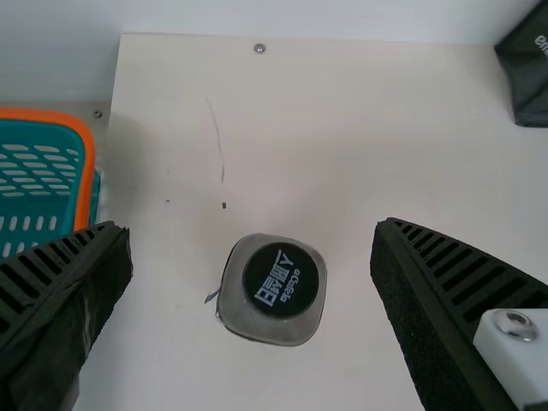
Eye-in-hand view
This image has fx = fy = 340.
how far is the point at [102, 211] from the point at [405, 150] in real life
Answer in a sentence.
The segment joining the point at [405, 150] and the point at [102, 211] has a length of 33.6 centimeters.
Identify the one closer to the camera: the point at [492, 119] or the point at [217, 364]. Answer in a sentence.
When the point at [492, 119] and the point at [217, 364] are compared by distance to the camera, the closer is the point at [217, 364].
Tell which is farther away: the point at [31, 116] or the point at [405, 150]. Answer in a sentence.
From the camera's viewpoint, the farther of the point at [31, 116] and the point at [405, 150] is the point at [405, 150].
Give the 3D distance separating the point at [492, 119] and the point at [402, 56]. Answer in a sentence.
The point at [492, 119] and the point at [402, 56] sit about 13.6 centimeters from each other.
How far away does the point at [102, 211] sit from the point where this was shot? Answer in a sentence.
The photo places the point at [102, 211] at a depth of 33.7 centimeters.
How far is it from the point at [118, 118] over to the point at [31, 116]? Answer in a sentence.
The Euclidean distance from the point at [118, 118] to the point at [31, 116] measures 8.1 centimeters.
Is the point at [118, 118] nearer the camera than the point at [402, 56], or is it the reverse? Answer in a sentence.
Between the point at [118, 118] and the point at [402, 56], the lens is nearest to the point at [118, 118].
